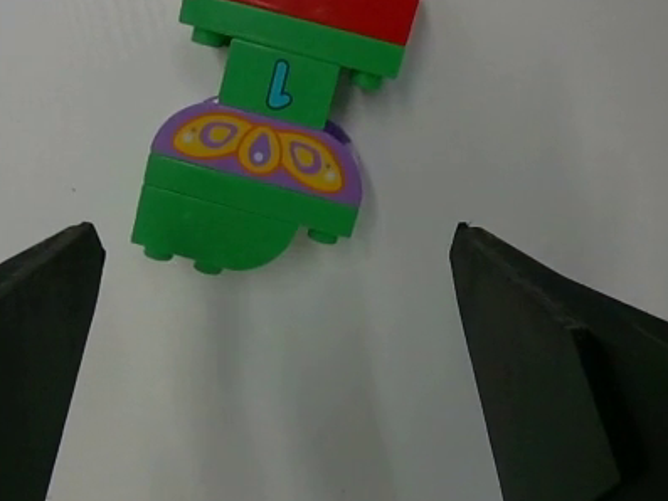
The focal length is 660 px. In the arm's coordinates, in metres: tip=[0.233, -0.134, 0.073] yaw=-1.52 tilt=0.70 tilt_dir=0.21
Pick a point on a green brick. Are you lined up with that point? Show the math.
Green brick: at (285, 86)
Going straight down, the gripper lands at: (300, 200)
Offset right in the picture ≈ -0.004 m
Offset up in the picture ≈ 0.032 m
Picture right, in the arm's axes = (cos(yaw), sin(yaw)) = (cos(-1.52), sin(-1.52)) = (0.051, -0.999)
Picture up, in the arm's axes = (-sin(yaw), cos(yaw)) = (0.999, 0.051)
Move = offset right * picture right + offset up * picture up = -0.004 * (0.051, -0.999) + 0.032 * (0.999, 0.051) = (0.032, 0.006) m
Target = tip + move = (0.233, -0.134) + (0.032, 0.006) = (0.265, -0.128) m
Length of the move = sqrt(0.032^2 + 0.006^2) = 0.033 m
Lined up (within 0.02 m)? 0.033 >= 0.02, so no
